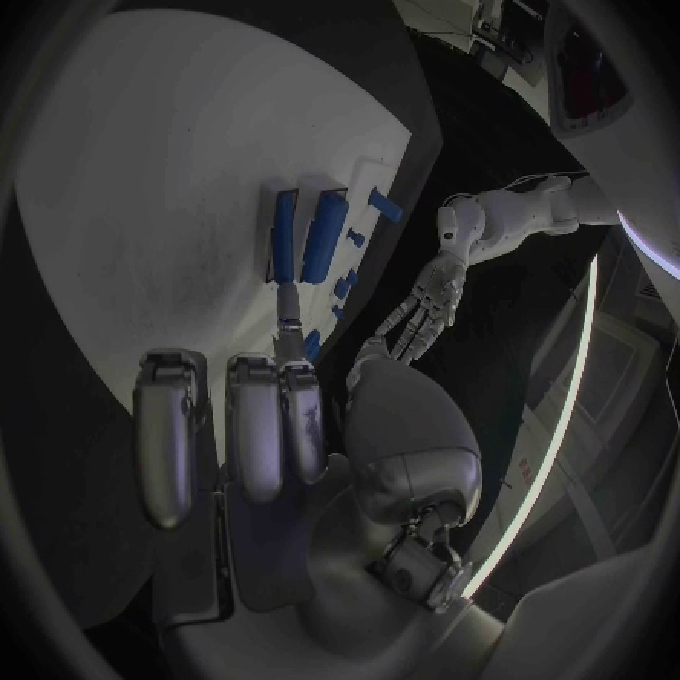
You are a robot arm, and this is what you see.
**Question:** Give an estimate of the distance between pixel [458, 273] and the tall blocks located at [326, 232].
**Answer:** Roughly 31.1 cm

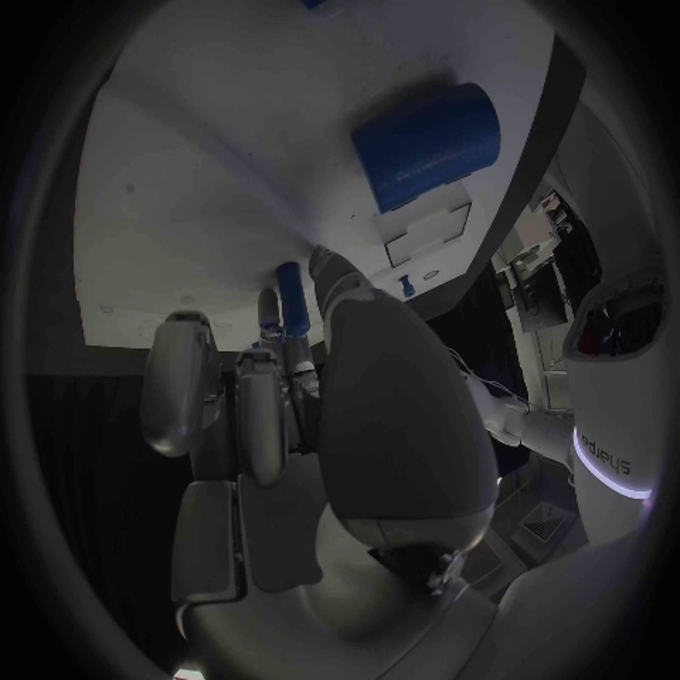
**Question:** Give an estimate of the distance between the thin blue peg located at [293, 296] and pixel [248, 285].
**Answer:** Roughly 3.7 cm

